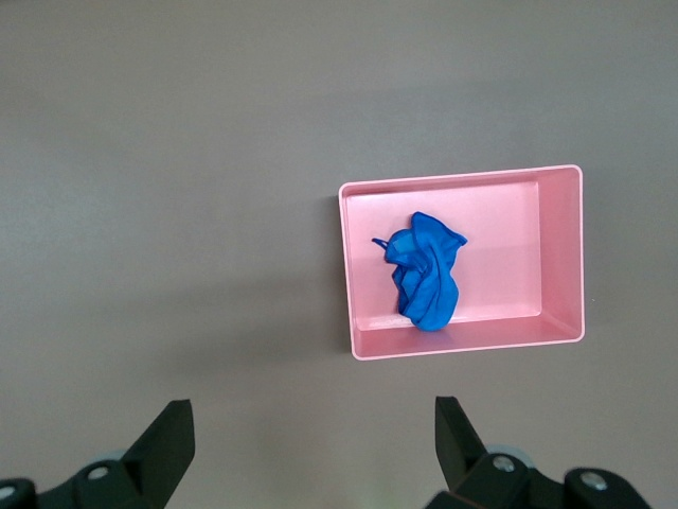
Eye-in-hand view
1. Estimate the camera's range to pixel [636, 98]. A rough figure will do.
0.61 m.
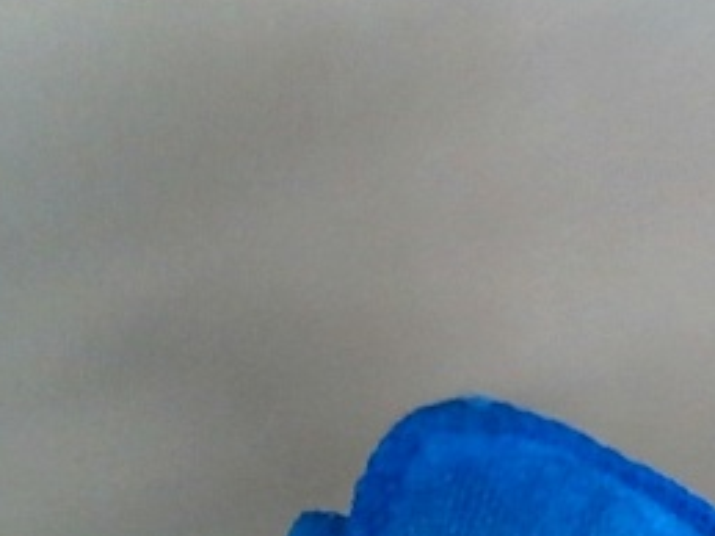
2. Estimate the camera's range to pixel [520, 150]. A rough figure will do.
0.31 m.
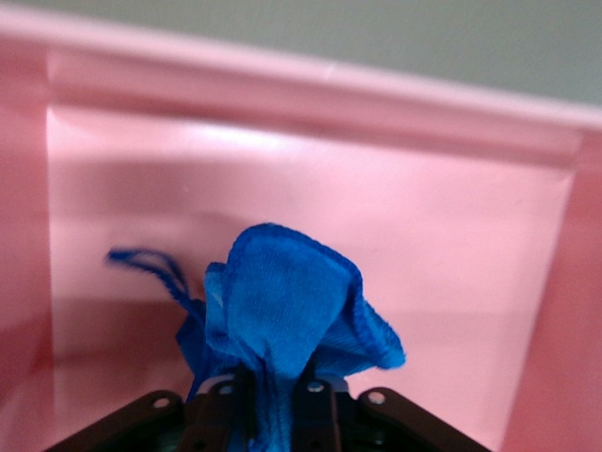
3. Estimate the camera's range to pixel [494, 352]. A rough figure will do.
0.24 m.
